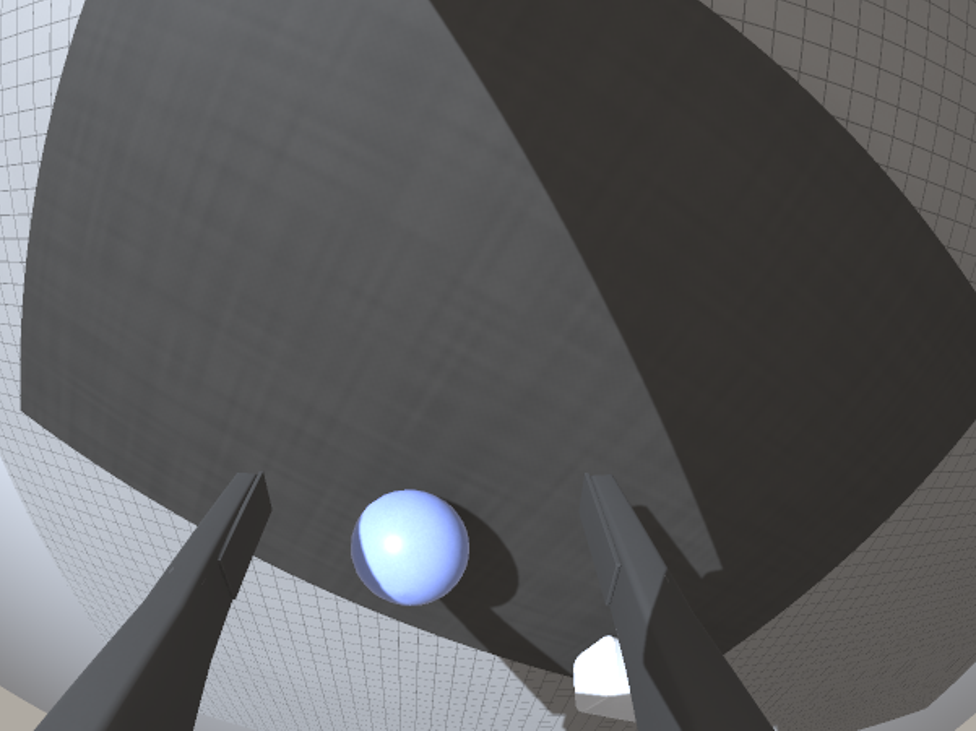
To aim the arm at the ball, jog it 0.5 cm left and 2.5 cm down.
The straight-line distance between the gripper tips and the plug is 14.7 cm.
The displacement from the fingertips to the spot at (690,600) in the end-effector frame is 11.4 cm right, 9.4 cm down and 3.3 cm forward.
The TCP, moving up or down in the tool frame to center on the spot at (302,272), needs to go 5.2 cm up.
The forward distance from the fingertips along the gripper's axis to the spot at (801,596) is 3.0 cm.
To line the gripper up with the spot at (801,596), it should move 18.1 cm right and 10.5 cm down.
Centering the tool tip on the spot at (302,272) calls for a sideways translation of 3.6 cm left.
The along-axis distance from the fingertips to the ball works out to 0.5 cm.
